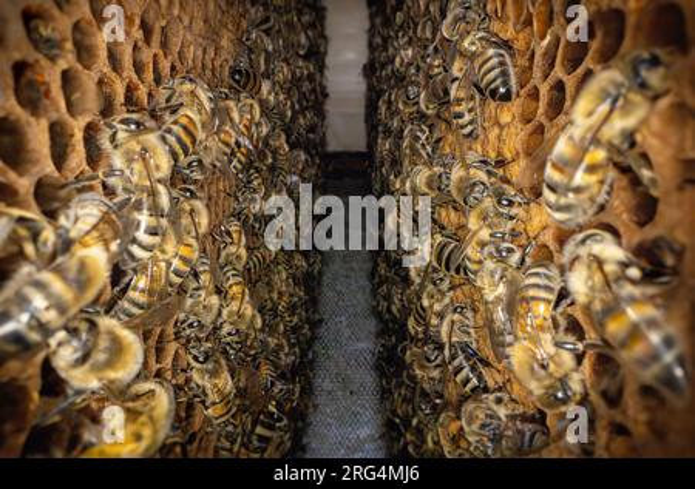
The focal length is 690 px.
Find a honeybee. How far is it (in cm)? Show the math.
Pixel: (603, 138)
Opposite edges: (558, 222), (650, 51)
Size in the image = √((650 − 558)² + (222 − 51)²) = 194 px
Physical size ≈ 1.4 cm
Distance = focal length × physical size / size in the image = 690 × 1.4 / 194 = 5.0 cm
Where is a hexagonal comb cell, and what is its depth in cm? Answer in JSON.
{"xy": [33, 88], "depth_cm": 5.6}
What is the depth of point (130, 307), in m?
0.060
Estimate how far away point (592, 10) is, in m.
0.058
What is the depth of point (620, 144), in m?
0.048
